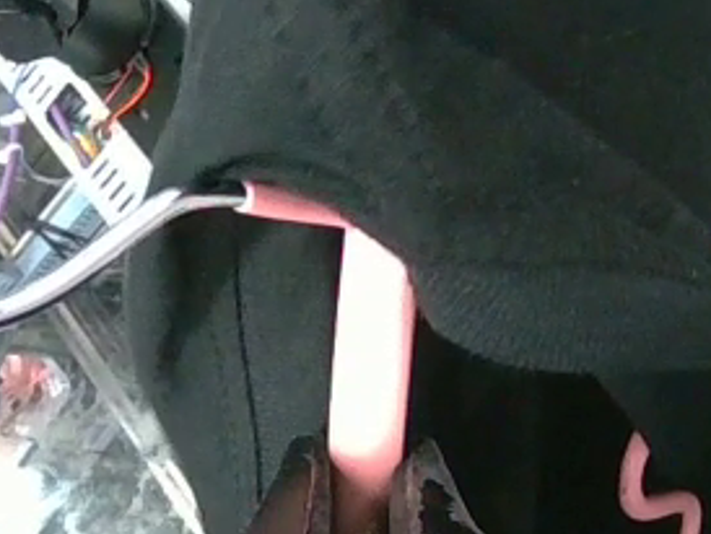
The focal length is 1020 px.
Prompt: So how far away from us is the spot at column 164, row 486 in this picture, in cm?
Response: Approximately 58cm.

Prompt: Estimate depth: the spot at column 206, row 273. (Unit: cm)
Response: Approximately 15cm.

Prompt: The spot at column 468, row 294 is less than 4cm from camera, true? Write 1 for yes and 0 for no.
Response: 0

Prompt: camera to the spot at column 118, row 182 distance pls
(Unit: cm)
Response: Approximately 62cm.

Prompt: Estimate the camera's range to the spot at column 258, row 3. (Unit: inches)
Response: Approximately 5in.

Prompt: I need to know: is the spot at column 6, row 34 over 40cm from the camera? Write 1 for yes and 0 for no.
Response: 1

